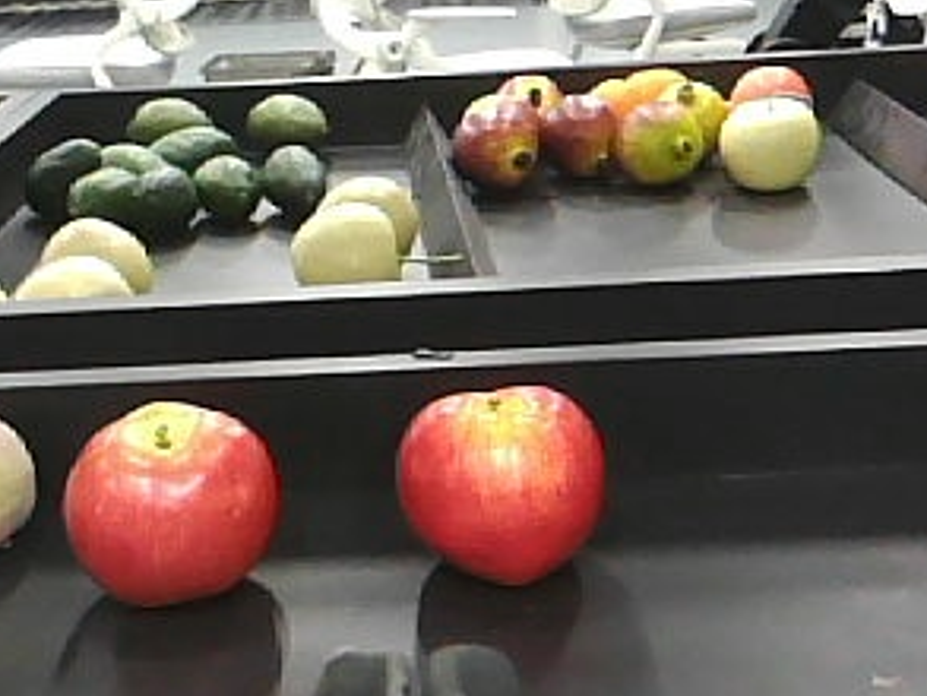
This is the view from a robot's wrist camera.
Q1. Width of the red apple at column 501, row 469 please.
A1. Approx. 9.6 centimeters.

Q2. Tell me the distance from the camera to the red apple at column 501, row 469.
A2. Approx. 70.2 centimeters.

